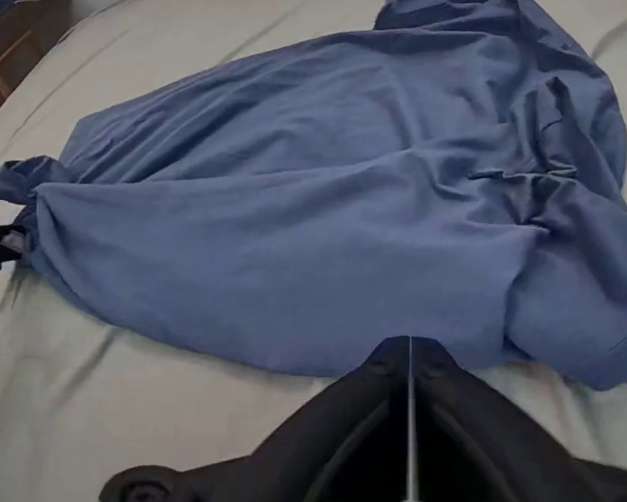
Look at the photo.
Distance of the shirt at pixel 322,190 from the lens?
Answer:
9.3 in
What's the camera's distance to the surface at 228,57?
Answer:
18.1 in
Measure how far the surface at 520,86 and the shirt at pixel 322,190 are from each other.
Answer:
7.3 in
is the surface at 265,105 closer than 6 in to the camera
Answer yes or no.
Answer:
no
How far is the surface at 518,388 from me, looking through this camera?
Answer:
6.7 in
Estimate depth: the surface at 566,202.
Answer:
6.9 in
